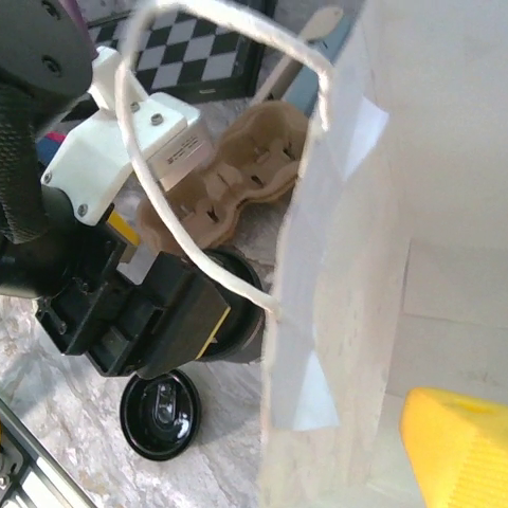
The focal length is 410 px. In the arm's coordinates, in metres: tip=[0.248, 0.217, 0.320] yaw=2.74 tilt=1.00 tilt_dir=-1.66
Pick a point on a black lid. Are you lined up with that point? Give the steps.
Black lid: at (162, 406)
Going straight down, the gripper lands at: (361, 453)
Error right in the picture ≈ -0.180 m
Error up in the picture ≈ 0.048 m
Picture right, in the arm's axes = (cos(yaw), sin(yaw)) = (cos(2.74), sin(2.74)) = (-0.920, 0.391)
Picture up, in the arm's axes = (-sin(yaw), cos(yaw)) = (-0.391, -0.920)
Move = error right × picture right + error up × picture up = -0.180 × (-0.920, 0.391) + 0.048 × (-0.391, -0.920) = (0.147, -0.115) m
New position = tip + move = (0.248, 0.217) + (0.147, -0.115) = (0.395, 0.102) m
Distance to move = √(0.147² + (-0.115)²) = 0.187 m
Lined up (within 0.02 m)? 0.187 ≥ 0.02, so no
